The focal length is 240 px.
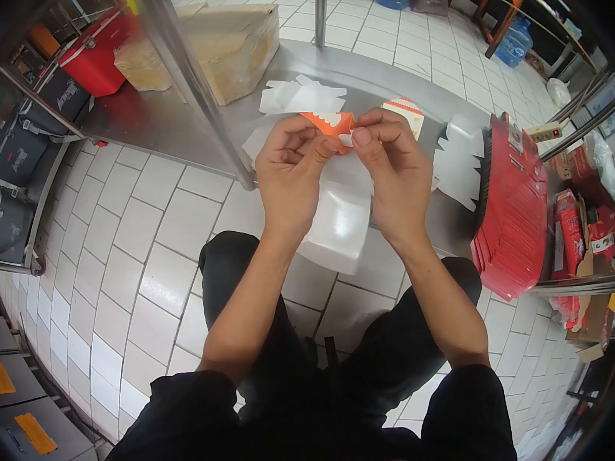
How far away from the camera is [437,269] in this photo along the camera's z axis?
0.228 meters

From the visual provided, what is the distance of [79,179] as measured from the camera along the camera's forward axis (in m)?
0.742

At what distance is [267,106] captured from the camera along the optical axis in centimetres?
59.7

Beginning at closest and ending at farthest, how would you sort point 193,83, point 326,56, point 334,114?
point 334,114, point 193,83, point 326,56

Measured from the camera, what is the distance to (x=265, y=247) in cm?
24.3

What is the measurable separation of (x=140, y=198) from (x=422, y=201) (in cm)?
90.0

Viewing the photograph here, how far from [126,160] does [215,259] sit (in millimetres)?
798

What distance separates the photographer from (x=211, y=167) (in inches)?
22.13

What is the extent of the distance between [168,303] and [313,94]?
0.791 m

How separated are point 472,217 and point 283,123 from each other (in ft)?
1.969

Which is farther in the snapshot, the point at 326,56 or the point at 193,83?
the point at 326,56

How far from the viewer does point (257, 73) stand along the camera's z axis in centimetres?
59.0

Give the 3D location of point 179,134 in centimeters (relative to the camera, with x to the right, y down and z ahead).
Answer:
(-36.7, -27.7, 57.0)

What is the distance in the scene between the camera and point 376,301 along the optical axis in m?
0.657

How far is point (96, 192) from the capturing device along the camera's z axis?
72.5cm

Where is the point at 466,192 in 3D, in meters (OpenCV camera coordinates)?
(0.454, -0.103, 0.556)

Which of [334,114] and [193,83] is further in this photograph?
[193,83]

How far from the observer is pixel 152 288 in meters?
0.663

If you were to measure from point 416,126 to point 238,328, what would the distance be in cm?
56.7

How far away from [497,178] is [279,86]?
0.656 meters

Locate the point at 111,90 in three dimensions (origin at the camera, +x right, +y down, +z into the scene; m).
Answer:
(-0.798, -0.576, 0.585)

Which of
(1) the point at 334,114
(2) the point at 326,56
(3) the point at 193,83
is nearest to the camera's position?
(1) the point at 334,114
